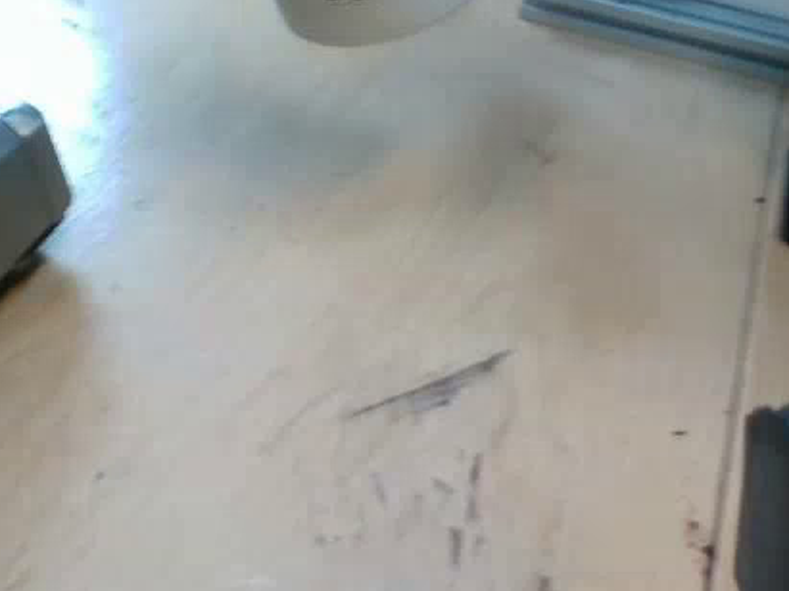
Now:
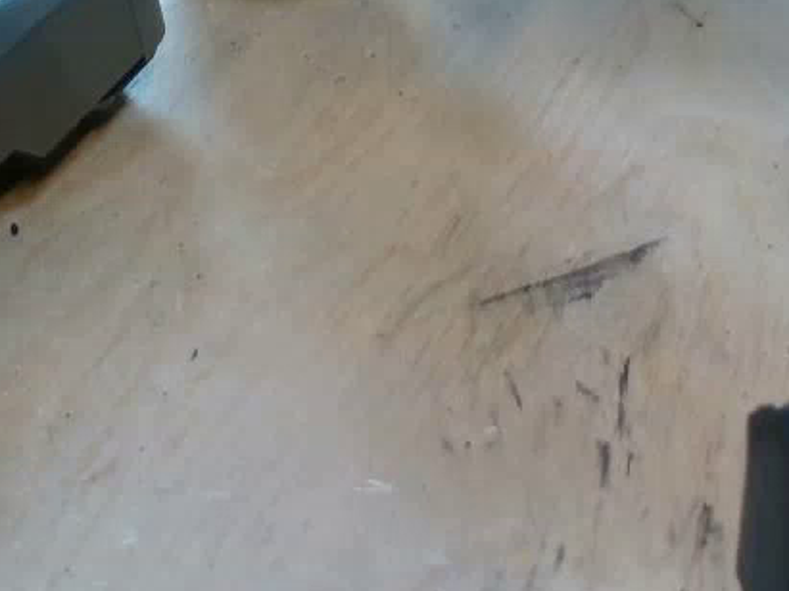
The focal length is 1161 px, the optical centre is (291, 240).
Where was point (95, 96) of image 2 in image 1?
[12, 258]
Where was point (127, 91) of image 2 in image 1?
[42, 250]
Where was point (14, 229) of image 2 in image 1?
out of view
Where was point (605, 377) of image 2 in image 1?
[459, 472]
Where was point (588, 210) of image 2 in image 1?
[448, 327]
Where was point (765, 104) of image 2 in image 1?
[606, 225]
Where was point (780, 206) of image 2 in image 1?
[616, 313]
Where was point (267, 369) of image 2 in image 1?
[162, 485]
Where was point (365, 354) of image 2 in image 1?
[249, 466]
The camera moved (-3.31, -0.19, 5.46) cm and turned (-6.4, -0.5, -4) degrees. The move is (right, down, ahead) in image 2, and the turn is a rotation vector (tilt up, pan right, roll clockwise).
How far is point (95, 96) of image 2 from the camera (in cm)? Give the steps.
Match in image 1: (12, 258)
Lens distortion: small
Without the rotation = (12, 258) rotated by (6.4, 0.5, 4) degrees = (25, 109)
Shift in x = 25 - 95 = -70 px
Pixels from centre = 25 - 291 = -266 px
Depth = (focal length * move right - pixels from centre * move ahead) / shift = (1161 * (-3.31) - (-266) * 5.46) / (-70) = (-3842.91 - (-1452.36)) / (-70) = -2390.55 / (-70) = 34.2 cm
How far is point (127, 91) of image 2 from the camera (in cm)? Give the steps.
Match in image 1: (42, 250)
Lens distortion: small
Without the rotation = (42, 250) rotated by (6.4, 0.5, 4) degrees = (56, 103)
Shift in x = 56 - 127 = -71 px
Pixels from centre = 56 - 291 = -235 px
Depth = (focal length * move right - pixels from centre * move ahead) / shift = (1161 * (-3.31) - (-235) * 5.46) / (-71) = (-3842.91 - (-1283.1)) / (-71) = -2559.81 / (-71) = 36.1 cm
